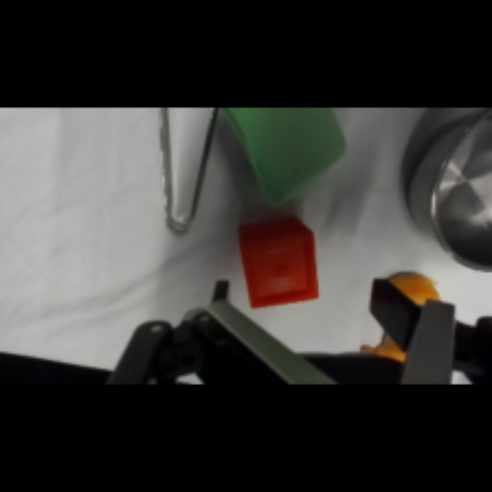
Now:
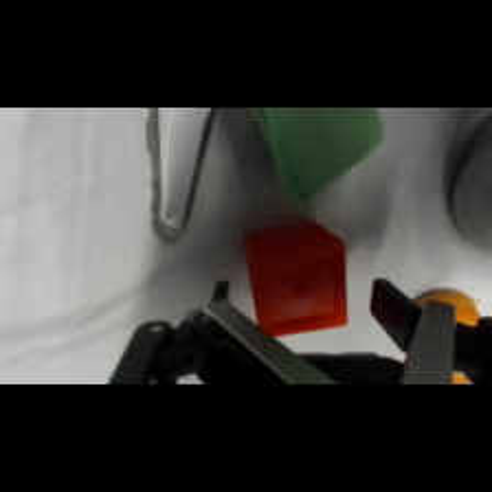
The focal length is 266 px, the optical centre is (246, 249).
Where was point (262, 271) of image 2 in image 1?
[250, 256]
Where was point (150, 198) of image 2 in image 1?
[164, 202]
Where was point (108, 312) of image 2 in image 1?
[131, 293]
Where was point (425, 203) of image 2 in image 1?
[387, 200]
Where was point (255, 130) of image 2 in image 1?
[246, 145]
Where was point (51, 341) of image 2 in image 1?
[86, 316]
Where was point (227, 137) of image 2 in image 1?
[223, 151]
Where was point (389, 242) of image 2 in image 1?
[359, 233]
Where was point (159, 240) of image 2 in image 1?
[171, 233]
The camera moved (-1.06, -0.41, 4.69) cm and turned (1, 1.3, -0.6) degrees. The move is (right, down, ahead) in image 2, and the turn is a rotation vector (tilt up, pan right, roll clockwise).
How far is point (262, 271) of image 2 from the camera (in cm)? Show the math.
In image 1: (250, 256)
Lens distortion: small
Corrected for the turn = (250, 256) rotated by (-1, -1.3, 0.6) degrees = (244, 261)
Shift in x = 244 - 262 = -18 px
Pixels from centre = 244 - 246 = -2 px
Depth = (focal length * move right - pixels from centre * move ahead) / shift = (266 * (-1.06) - (-2) * 4.69) / (-18) = (-281.96 - (-9.38)) / (-18) = -272.58 / (-18) = 15.1 cm
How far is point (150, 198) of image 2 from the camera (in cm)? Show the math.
In image 1: (164, 202)
Lens distortion: small
Corrected for the turn = (164, 202) rotated by (-1, -1.3, 0.6) degrees = (158, 206)
Shift in x = 158 - 150 = 8 px, too small to triangulate
Depth by eye: about 18.2 cm
